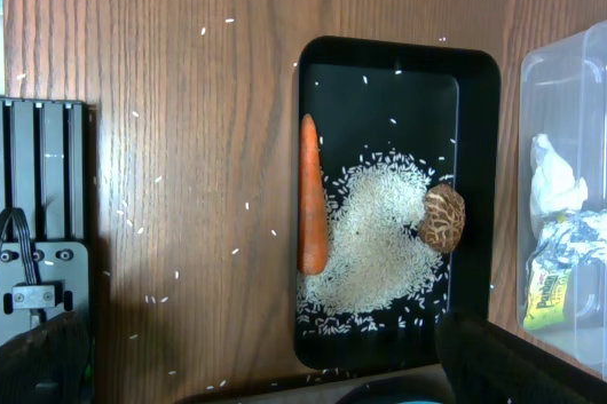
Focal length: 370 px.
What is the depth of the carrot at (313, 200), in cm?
31.2
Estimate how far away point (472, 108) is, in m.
0.345
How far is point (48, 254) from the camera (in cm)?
26.7
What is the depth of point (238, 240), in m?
0.325
